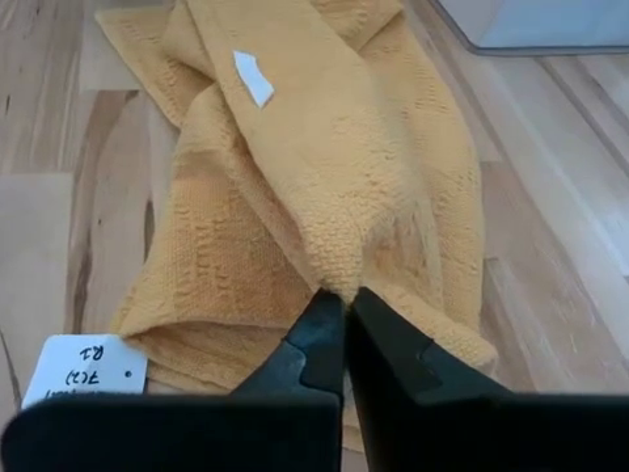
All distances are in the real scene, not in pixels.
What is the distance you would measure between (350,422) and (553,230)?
0.692 feet

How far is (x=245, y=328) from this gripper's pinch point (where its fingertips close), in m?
0.108

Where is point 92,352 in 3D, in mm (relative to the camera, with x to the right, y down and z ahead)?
(-104, 54, 196)

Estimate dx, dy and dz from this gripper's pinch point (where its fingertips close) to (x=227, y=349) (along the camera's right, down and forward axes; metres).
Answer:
(-0.051, 0.036, 0.095)

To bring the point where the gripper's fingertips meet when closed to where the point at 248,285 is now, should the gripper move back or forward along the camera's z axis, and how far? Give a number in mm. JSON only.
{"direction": "forward", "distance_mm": 85}

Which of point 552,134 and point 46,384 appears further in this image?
point 552,134

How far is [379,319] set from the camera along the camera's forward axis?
8.5 cm

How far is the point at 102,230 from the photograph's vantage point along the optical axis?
0.232 meters

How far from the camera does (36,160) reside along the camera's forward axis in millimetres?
245

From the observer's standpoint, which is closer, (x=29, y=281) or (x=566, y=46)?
(x=29, y=281)

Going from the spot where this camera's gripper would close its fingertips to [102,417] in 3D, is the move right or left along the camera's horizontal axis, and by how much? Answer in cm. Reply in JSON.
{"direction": "left", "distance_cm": 2.6}

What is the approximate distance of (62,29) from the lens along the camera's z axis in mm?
309

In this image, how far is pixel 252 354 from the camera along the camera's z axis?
204mm

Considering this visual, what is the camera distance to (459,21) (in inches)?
16.72

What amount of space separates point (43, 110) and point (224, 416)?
0.300m

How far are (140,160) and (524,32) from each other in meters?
0.378

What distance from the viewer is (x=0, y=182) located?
0.764ft

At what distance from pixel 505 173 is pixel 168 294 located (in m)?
0.267

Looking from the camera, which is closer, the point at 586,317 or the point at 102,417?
the point at 102,417

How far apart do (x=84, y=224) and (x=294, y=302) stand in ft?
0.417

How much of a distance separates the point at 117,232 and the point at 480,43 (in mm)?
370

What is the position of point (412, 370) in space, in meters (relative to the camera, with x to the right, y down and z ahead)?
(0.015, 0.021, 0.065)

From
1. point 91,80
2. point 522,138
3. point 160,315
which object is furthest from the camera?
point 522,138

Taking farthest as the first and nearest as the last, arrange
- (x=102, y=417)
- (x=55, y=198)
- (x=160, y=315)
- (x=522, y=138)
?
1. (x=522, y=138)
2. (x=55, y=198)
3. (x=160, y=315)
4. (x=102, y=417)

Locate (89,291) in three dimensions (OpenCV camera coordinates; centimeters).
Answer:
(-11.4, 2.8, 21.2)

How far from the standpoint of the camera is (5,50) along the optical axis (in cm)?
28.6

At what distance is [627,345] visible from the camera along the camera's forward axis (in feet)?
0.881
